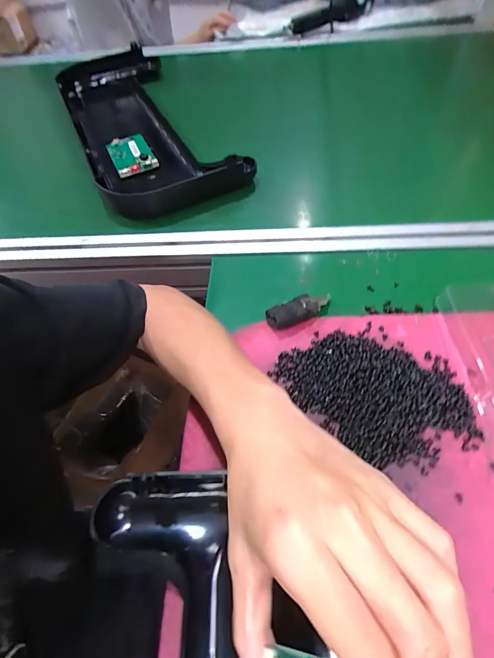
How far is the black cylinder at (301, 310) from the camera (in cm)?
35.7
